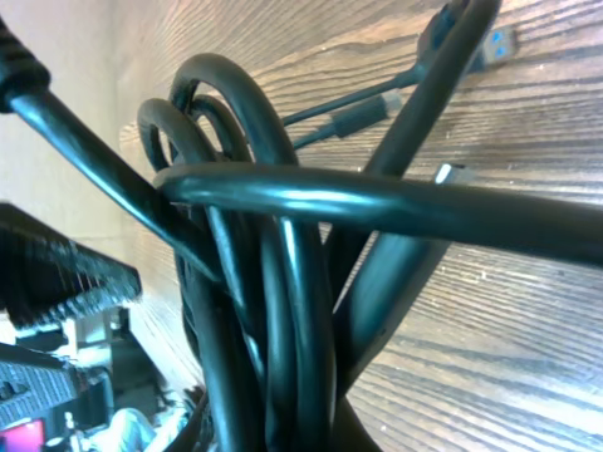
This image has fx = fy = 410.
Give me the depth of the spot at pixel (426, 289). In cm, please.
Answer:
21.9
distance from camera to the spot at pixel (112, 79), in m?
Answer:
0.825
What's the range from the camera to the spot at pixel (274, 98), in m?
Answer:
0.327
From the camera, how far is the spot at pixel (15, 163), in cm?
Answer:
74.4
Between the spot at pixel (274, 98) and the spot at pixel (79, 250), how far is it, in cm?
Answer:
20.4
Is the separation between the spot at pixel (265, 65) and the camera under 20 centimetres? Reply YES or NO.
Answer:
NO
